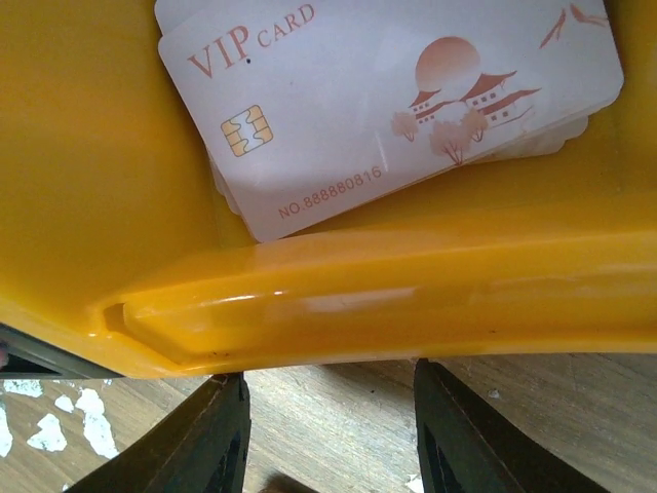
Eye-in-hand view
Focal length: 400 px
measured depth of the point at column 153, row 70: 9.3 cm
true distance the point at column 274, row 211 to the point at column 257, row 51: 3.6 cm
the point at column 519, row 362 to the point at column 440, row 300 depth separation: 3.6 cm
